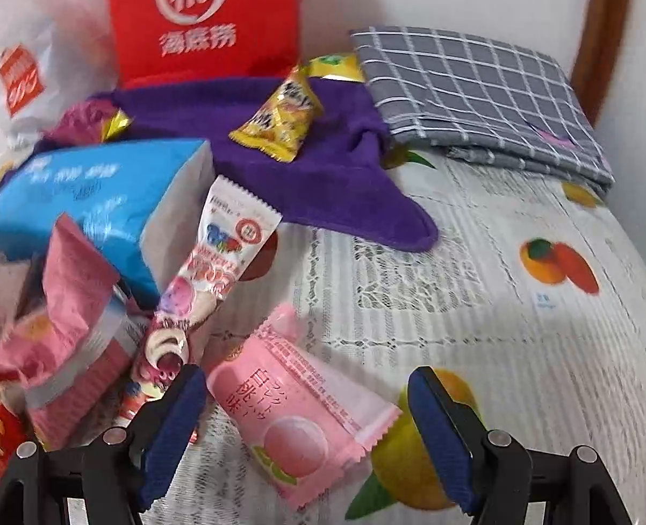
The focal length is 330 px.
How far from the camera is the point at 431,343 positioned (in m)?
0.15

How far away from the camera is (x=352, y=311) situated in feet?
0.55

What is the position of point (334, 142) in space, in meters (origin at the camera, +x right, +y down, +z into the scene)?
(0.010, -0.108, 0.283)

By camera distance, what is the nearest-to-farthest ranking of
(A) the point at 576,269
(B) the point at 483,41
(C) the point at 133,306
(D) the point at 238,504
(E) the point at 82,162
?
(D) the point at 238,504 → (C) the point at 133,306 → (E) the point at 82,162 → (A) the point at 576,269 → (B) the point at 483,41

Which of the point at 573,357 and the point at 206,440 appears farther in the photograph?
the point at 573,357

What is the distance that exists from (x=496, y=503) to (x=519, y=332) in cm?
13.6

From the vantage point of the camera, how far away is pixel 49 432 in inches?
3.49

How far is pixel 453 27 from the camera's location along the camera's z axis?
0.37 meters

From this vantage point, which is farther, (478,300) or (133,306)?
(478,300)

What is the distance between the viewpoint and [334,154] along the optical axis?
10.47 inches

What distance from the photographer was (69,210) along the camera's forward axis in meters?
0.12

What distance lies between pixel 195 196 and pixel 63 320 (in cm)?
9.6

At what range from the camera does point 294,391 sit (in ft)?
0.38

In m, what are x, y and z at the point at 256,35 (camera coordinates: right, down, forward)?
(-0.071, -0.257, 0.303)

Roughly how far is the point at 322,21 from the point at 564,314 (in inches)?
17.75

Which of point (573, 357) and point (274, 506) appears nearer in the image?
point (274, 506)

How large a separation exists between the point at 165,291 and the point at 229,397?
6.1 centimetres

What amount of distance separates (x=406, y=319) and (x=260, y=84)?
0.31 m

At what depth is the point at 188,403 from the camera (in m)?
0.09

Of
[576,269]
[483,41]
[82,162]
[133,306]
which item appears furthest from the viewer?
[483,41]

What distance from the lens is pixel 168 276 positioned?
0.478ft

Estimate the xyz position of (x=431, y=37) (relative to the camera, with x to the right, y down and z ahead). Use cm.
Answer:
(14.7, -30.3, 35.2)

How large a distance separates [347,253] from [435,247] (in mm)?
58
